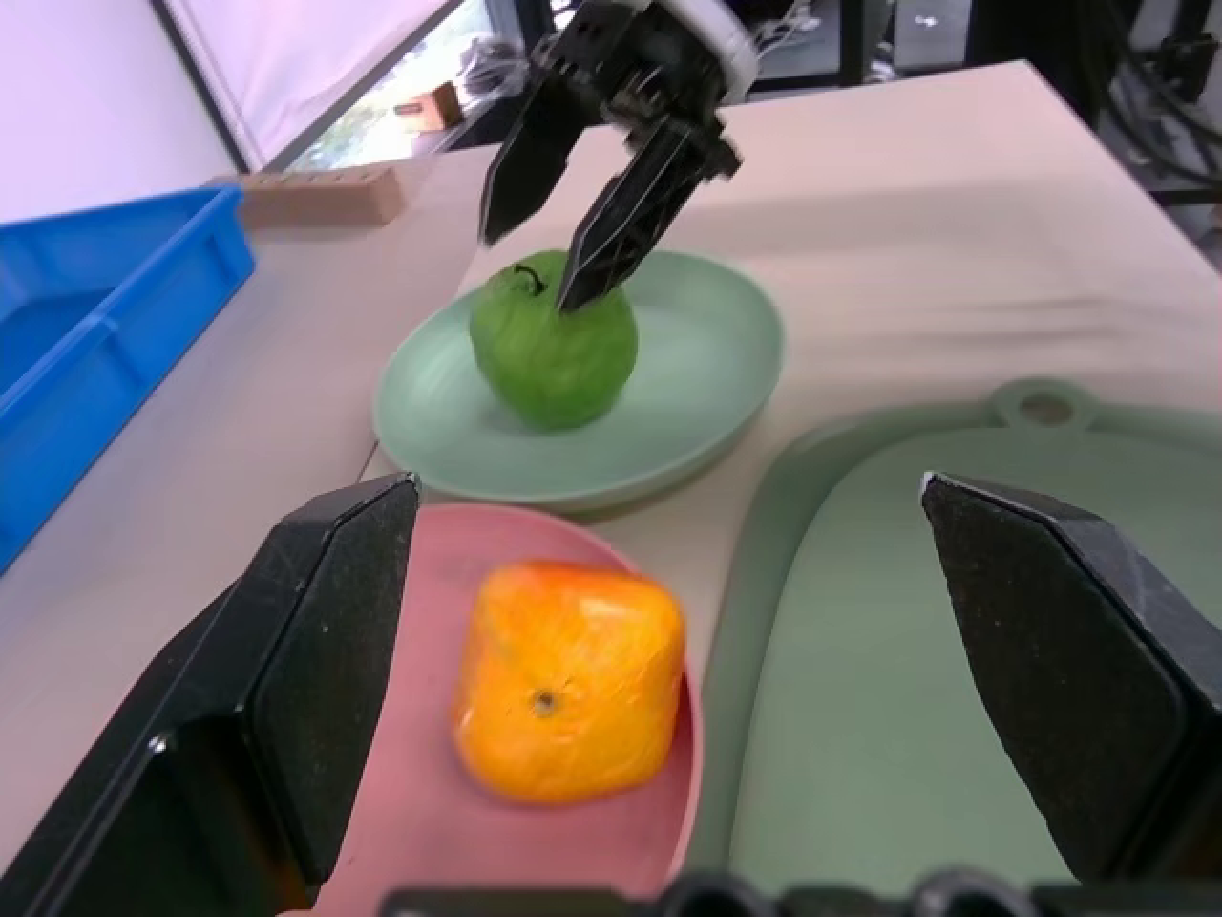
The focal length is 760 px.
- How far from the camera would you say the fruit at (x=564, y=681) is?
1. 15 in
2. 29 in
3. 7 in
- 3.
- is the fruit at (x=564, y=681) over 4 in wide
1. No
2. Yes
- 1.
